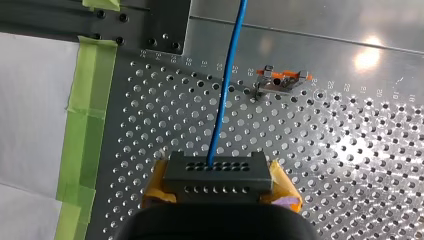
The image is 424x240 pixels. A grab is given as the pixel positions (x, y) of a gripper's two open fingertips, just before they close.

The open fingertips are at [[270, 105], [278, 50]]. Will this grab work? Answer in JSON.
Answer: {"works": true}

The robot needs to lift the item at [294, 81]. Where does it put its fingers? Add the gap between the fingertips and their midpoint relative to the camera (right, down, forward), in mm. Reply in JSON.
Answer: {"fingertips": [[273, 97], [279, 60]], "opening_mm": 30, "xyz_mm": [52, -41, 246]}

